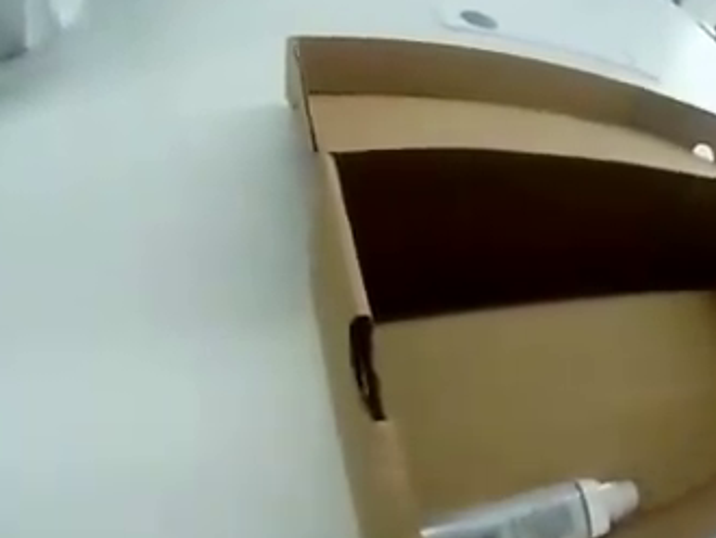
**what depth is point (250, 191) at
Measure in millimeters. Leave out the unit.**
254

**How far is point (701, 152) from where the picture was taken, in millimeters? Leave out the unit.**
266

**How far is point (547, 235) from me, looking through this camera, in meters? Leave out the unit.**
0.205

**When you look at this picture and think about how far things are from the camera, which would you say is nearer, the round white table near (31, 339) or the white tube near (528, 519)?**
white tube

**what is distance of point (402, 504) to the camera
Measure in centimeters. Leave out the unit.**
9.3

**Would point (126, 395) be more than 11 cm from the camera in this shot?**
Yes.

